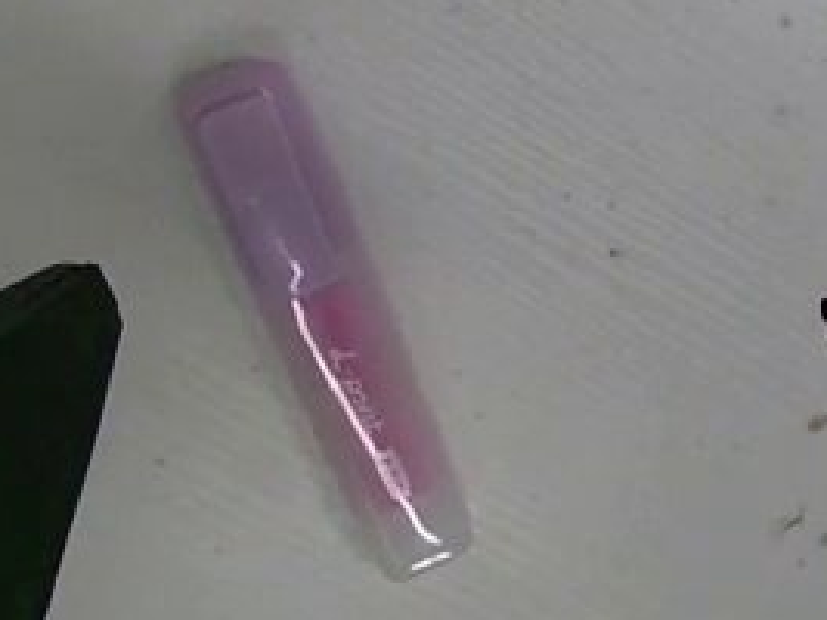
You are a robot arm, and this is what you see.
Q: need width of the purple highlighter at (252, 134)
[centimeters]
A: 2.3 cm
